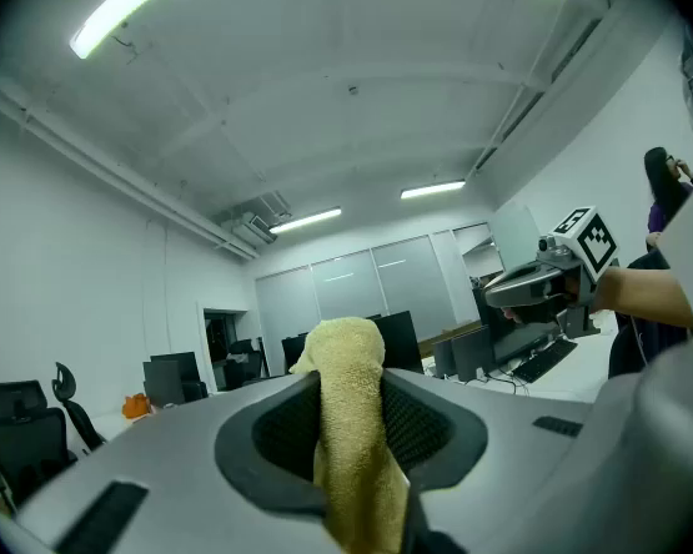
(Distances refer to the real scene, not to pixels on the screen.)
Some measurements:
point (345, 167) / point (441, 160) distance: 1.94 m
point (441, 160) z-depth: 3.06 m
point (301, 223) distance from lens: 2.84 m
